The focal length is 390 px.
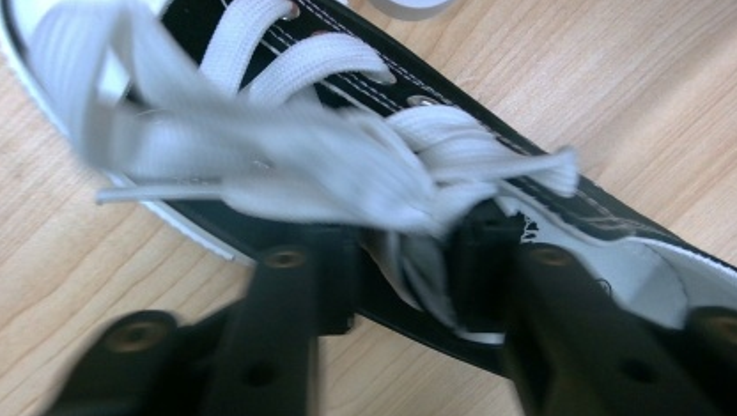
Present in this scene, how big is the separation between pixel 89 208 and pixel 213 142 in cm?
8.3

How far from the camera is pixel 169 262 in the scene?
14.9 cm

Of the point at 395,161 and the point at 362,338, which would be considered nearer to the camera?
the point at 395,161

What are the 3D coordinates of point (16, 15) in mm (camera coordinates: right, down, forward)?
(-98, -54, 107)

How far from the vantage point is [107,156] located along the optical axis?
0.10m

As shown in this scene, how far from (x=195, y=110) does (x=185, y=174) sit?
17 millimetres

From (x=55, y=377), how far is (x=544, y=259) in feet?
0.60

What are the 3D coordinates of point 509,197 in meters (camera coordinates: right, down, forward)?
(0.037, -0.003, 0.100)

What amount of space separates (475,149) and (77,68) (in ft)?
0.33

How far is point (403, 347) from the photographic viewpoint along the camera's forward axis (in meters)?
0.16

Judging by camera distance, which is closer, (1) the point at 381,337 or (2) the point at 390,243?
(2) the point at 390,243

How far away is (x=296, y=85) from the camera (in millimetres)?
96

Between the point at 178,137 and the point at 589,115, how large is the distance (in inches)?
5.98

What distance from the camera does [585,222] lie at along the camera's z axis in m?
0.10

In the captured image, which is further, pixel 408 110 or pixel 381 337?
pixel 381 337

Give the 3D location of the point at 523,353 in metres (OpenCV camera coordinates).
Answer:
(0.030, 0.028, 0.075)

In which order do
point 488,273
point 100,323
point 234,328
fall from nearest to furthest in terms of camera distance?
point 234,328 → point 488,273 → point 100,323

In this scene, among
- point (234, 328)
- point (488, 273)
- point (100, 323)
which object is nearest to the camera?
point (234, 328)

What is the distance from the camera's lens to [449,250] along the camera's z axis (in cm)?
9.6

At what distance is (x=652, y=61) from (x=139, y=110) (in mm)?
187

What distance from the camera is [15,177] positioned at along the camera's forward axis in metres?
0.14

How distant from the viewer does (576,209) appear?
10.4 centimetres

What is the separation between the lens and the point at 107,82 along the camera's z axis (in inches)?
3.71
